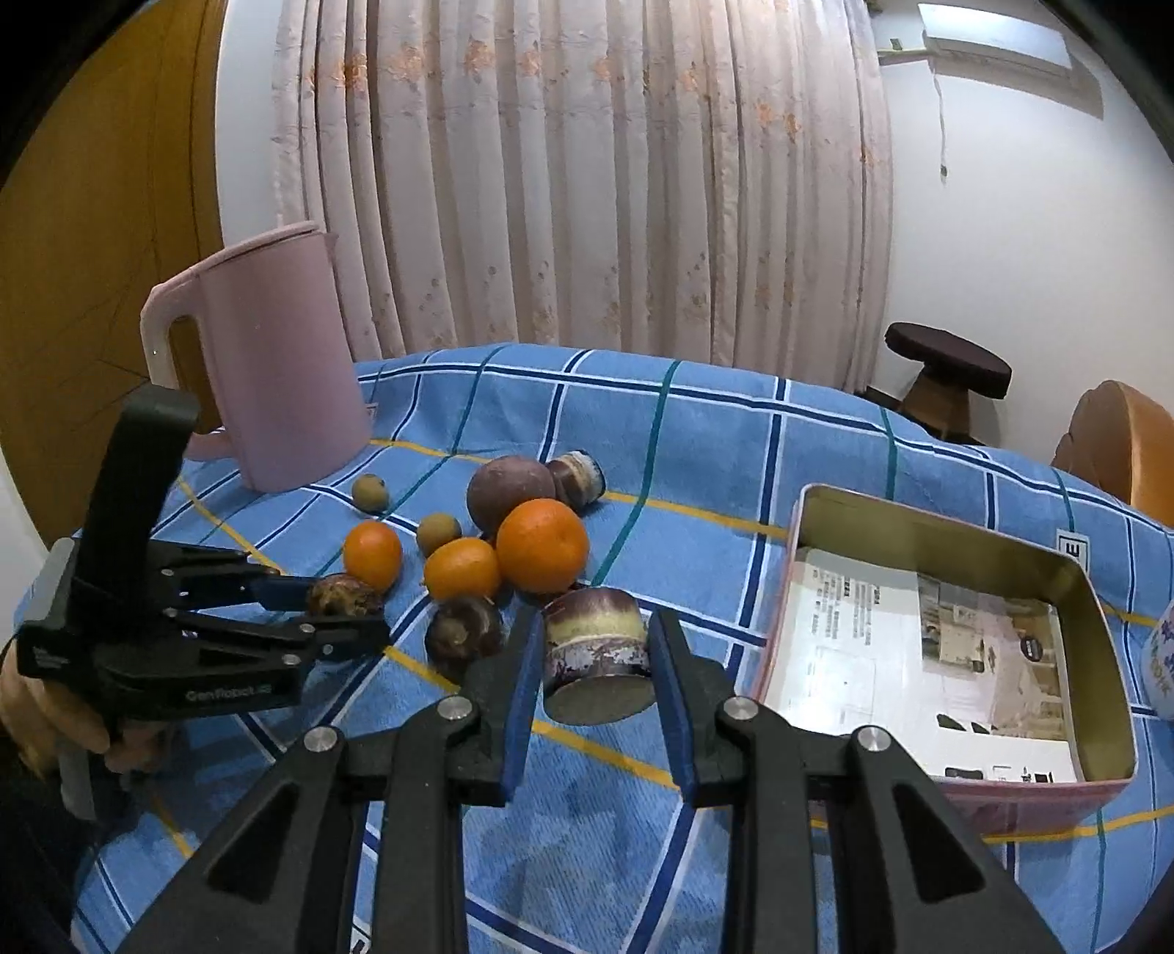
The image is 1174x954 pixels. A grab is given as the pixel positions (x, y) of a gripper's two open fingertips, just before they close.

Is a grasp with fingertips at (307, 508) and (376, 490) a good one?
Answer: No

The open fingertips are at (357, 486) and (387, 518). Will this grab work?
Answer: Yes

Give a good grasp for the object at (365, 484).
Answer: [[336, 510], [409, 492]]

